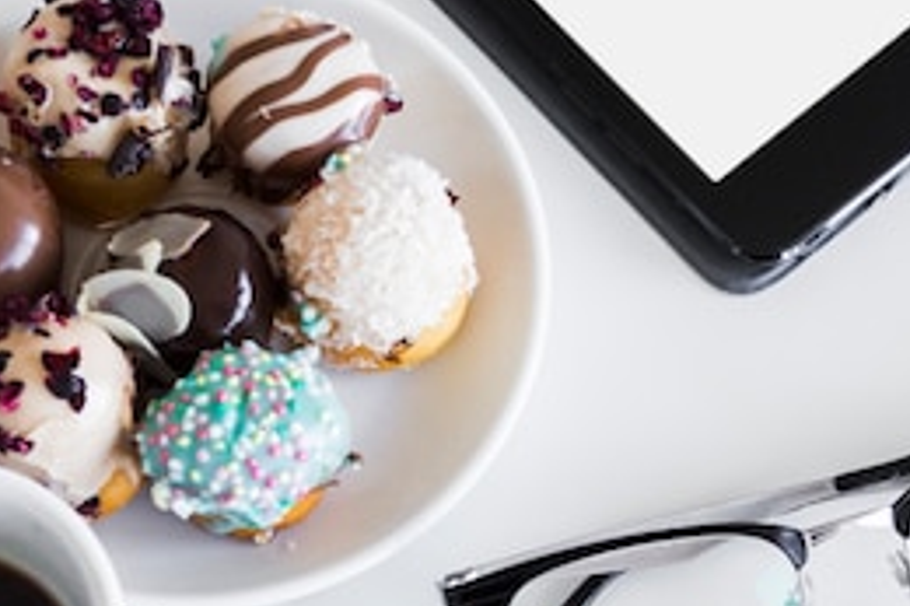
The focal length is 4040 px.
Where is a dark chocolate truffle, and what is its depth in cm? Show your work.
Pixel: (187, 281)
Edge pixels: (99, 271), (278, 295)
Size in pixels = sqrt((278 - 99)**2 + (295 - 271)**2) = 181 px
Physical size ~ 3.1 cm
Distance from the camera = focal length * physical size / size in pixels = 4040 * 3.1 / 181 = 69.2 cm
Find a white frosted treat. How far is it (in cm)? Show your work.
Pixel: (379, 260)
Edge pixels: (376, 152), (383, 366)
Size in pixels = sqrt((383 - 376)**2 + (366 - 152)**2) = 214 px
Physical size ~ 3.7 cm
Distance from the camera = focal length * physical size / size in pixels = 4040 * 3.7 / 214 = 69.9 cm
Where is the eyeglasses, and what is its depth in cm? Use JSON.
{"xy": [750, 572], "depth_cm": 73.4}
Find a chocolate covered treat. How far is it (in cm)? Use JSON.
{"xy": [99, 99], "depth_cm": 68.7}
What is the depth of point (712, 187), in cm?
73.2
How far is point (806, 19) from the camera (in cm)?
74.1
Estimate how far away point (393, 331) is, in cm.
69.5
